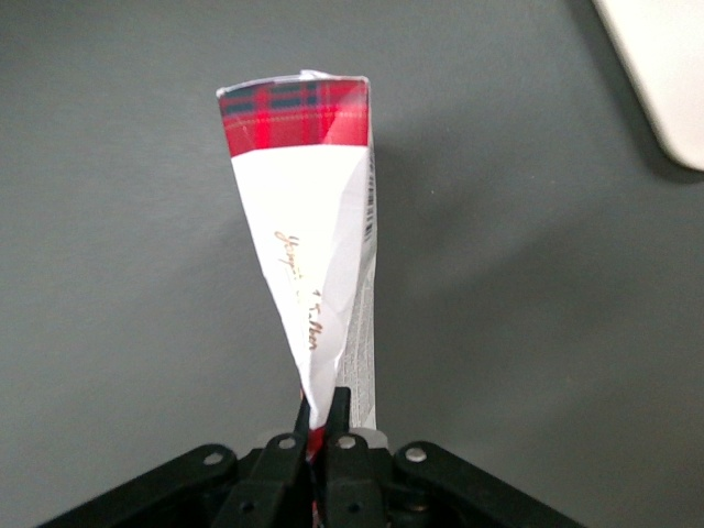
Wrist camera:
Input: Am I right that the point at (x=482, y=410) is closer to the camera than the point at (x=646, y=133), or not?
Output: nope
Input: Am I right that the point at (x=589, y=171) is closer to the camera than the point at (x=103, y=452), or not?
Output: yep
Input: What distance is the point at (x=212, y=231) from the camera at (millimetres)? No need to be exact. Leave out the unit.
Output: 270
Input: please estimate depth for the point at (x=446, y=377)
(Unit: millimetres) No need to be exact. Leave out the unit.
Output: 288
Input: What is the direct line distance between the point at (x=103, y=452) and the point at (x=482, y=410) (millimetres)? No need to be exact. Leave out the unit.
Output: 271
